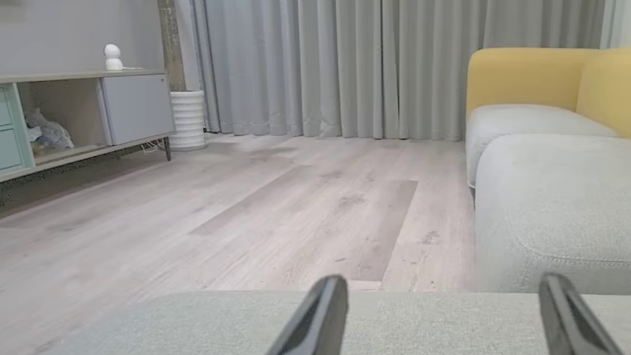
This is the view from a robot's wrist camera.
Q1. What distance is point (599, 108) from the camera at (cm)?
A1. 202.1 centimeters

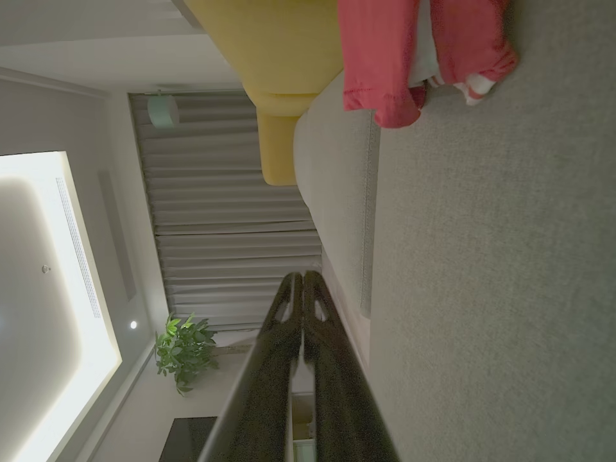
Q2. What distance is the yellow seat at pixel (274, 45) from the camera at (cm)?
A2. 68.6 centimeters

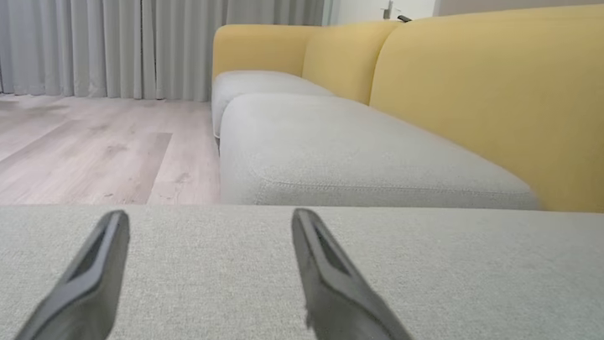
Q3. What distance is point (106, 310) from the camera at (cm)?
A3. 7.3 centimeters

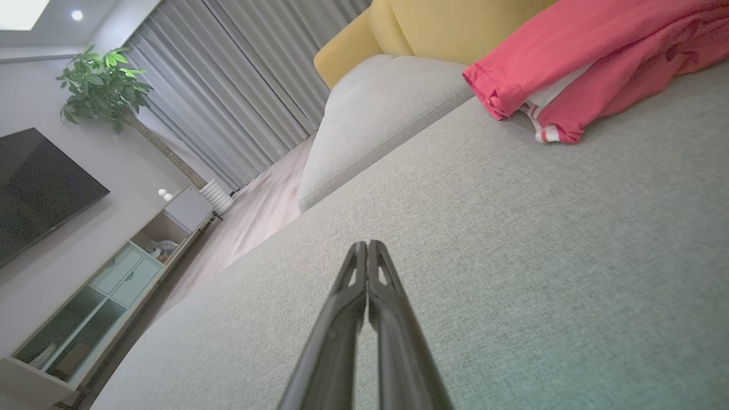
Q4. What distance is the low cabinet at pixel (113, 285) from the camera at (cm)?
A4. 180.5 centimeters

